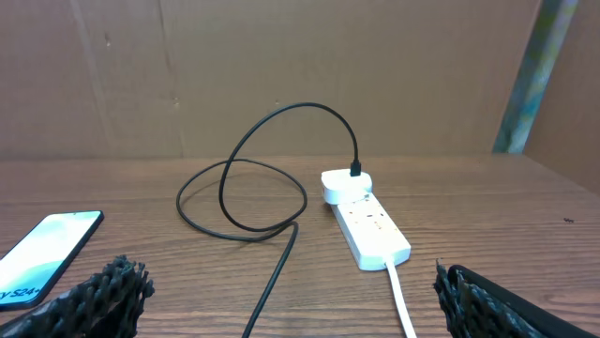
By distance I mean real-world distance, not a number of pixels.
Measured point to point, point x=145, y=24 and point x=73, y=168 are 30.4cm apart.
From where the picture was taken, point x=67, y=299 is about 6.7cm away.
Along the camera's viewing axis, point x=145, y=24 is 51.6cm out.
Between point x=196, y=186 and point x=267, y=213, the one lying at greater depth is point x=196, y=186.
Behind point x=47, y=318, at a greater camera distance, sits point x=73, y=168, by 51.6cm.
